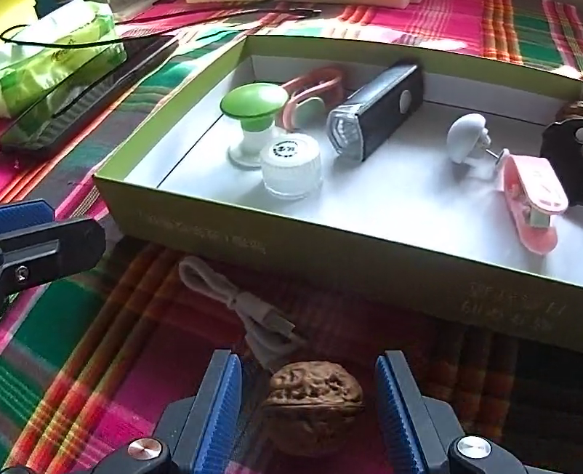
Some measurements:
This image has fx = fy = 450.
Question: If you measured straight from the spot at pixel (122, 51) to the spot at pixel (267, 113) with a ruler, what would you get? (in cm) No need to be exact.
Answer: Estimated: 26cm.

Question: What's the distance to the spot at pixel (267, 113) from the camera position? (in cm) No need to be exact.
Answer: Roughly 20cm from the viewpoint.

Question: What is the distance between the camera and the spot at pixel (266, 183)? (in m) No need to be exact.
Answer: It's 0.20m away.

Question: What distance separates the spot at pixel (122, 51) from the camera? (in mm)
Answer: About 380mm.

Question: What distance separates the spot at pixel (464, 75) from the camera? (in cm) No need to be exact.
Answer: Looks like 23cm.

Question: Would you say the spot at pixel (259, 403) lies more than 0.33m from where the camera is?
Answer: No.

